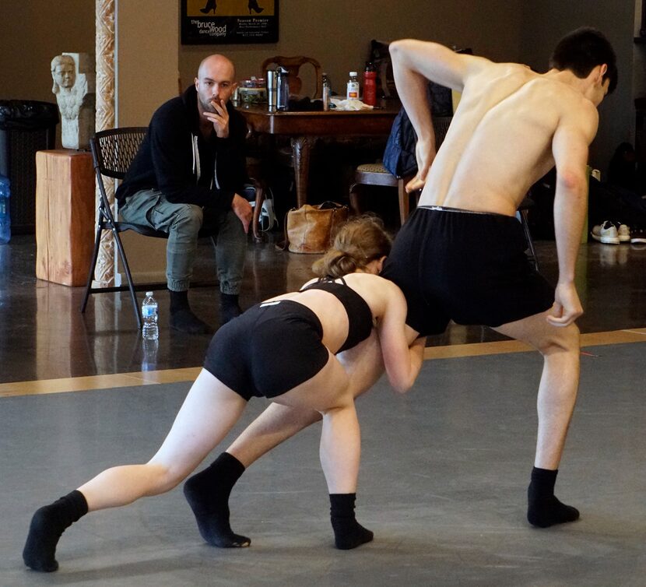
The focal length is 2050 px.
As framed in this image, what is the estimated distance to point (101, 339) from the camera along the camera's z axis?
333 inches

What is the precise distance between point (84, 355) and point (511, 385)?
173 cm

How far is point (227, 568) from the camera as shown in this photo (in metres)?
4.38

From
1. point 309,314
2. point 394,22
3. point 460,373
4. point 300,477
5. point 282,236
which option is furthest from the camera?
point 394,22

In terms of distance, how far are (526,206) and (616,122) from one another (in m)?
6.26

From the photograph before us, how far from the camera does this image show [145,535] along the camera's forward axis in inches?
186

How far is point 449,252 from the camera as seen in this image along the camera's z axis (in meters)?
4.68

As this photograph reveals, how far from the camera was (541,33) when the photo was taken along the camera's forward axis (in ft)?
62.1

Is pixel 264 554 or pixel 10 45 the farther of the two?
pixel 10 45

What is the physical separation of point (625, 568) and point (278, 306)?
0.95 metres

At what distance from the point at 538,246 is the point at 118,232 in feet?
15.8

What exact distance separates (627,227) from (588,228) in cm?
48

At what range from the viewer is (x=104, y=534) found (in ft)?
15.5

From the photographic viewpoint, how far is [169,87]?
10.5 metres

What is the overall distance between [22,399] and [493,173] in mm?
2543

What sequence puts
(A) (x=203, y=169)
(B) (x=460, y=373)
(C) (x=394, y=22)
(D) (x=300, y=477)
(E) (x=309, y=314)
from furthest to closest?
(C) (x=394, y=22)
(A) (x=203, y=169)
(B) (x=460, y=373)
(D) (x=300, y=477)
(E) (x=309, y=314)

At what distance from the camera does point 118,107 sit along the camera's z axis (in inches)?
405

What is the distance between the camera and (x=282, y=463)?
5.65m

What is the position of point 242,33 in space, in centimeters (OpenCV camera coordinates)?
(-67, -216, 1710)

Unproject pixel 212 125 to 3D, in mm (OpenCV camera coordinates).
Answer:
(-483, -736, 9010)

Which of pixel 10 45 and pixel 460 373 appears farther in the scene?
pixel 10 45

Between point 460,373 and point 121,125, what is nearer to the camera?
point 460,373

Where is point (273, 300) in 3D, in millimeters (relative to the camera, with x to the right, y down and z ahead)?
(-109, 16, 4519)
